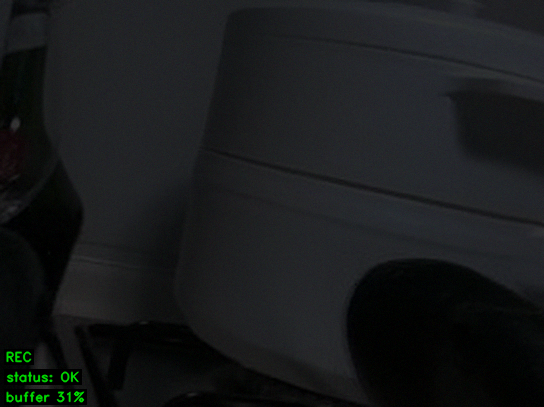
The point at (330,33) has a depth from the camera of 345 millimeters.
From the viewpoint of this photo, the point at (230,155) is 374 millimeters away.
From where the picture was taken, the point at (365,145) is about 337 millimeters away.
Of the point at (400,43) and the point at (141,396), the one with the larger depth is the point at (141,396).
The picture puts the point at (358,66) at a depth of 339 millimeters.
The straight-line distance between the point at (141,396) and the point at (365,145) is 169 millimeters.
